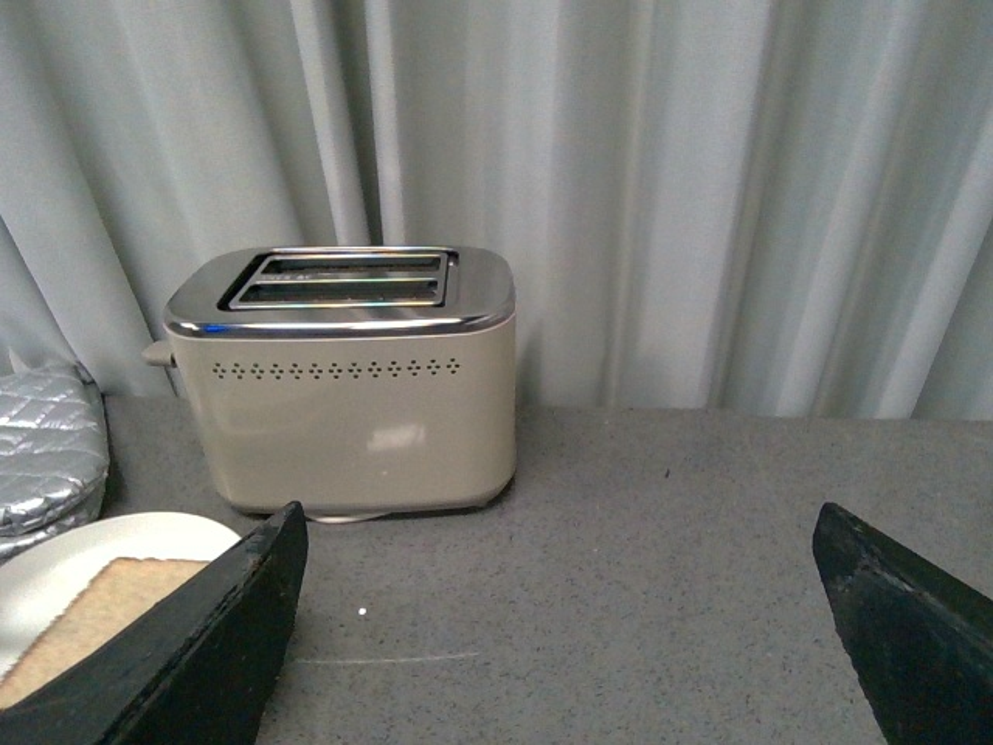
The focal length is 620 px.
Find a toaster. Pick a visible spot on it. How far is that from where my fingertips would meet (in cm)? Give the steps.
Where the fingertips would meet: pixel (546, 518), depth ≈ 10.0 cm
Toaster: pixel (349, 390), depth ≈ 42.7 cm
Ahead = object depth − fingertip depth = 42.7 − 10.0 = 32.7 cm
Right of the fingertips ≈ -11.0 cm
Down from the fingertips ≈ -1.5 cm
Distance = √(ahead² + right² + down²) = √(32.7² + (-11.0)² + (-1.5)²) = 34.5 cm
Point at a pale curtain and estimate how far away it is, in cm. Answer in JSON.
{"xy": [652, 204], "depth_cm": 58.4}
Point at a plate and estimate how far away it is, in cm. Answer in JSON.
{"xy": [78, 550], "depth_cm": 44.0}
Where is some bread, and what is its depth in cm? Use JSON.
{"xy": [101, 613], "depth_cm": 32.8}
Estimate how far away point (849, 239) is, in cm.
54.5
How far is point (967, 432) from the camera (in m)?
0.603
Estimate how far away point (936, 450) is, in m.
0.578
